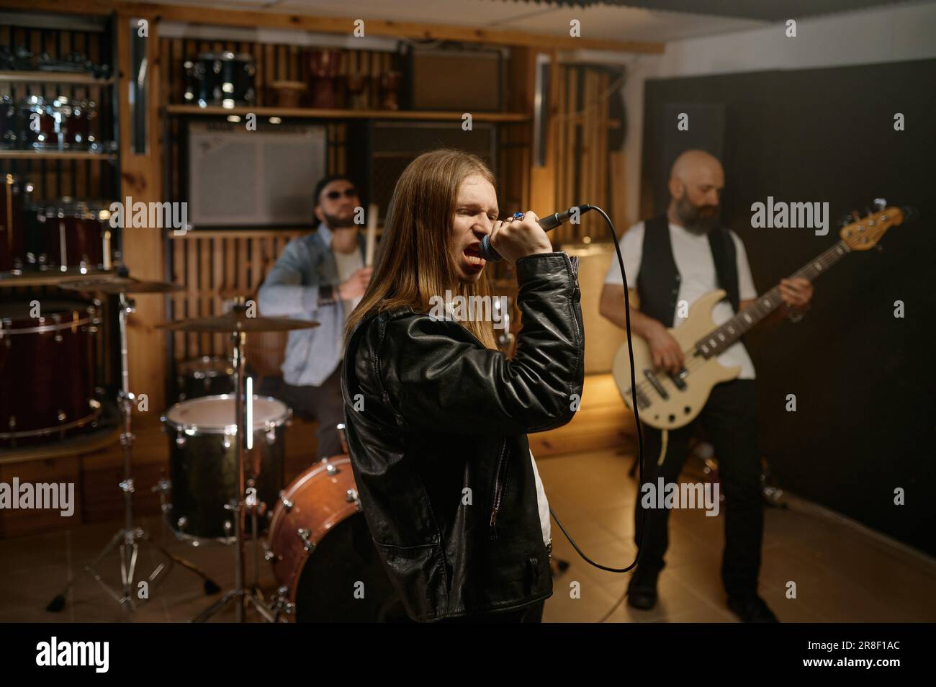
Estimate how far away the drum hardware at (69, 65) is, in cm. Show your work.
Edges: (37, 58), (111, 68)
Physical size: about 38.6 cm
Apparent size = sqrt((111 - 37)^2 + (68 - 58)^2) = 75 px
Focal length: about 930 px
Distance from the camera = focal length * physical size / apparent size = 930 * 38.6 / 75 = 478.6 cm
